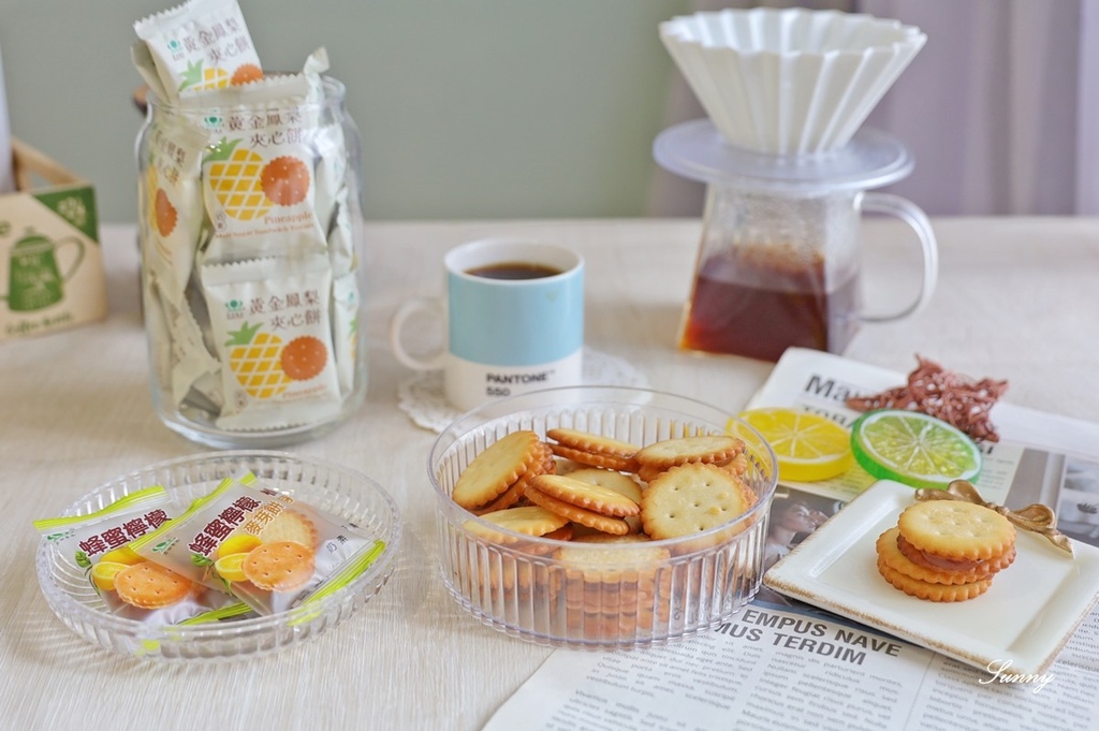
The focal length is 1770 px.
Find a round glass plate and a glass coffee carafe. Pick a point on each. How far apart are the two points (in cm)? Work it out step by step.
Round glass plate: pixel (230, 632), depth ≈ 74.1 cm
Glass coffee carafe: pixel (786, 240), depth ≈ 99.2 cm
Difference across the image ≈ 32.3 cm
Depth difference = 99.2 - 74.1 = 25.1 cm
Straight-line distance = √(difference across the image² + depth difference²) = √(32.3² + 25.1²) = 40.9 cm
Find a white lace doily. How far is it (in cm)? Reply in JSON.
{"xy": [443, 413], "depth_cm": 95.0}
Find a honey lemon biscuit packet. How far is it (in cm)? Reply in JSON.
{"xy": [263, 545], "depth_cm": 77.8}
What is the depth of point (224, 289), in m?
0.862
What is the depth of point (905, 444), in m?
0.880
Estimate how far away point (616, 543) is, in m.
0.745
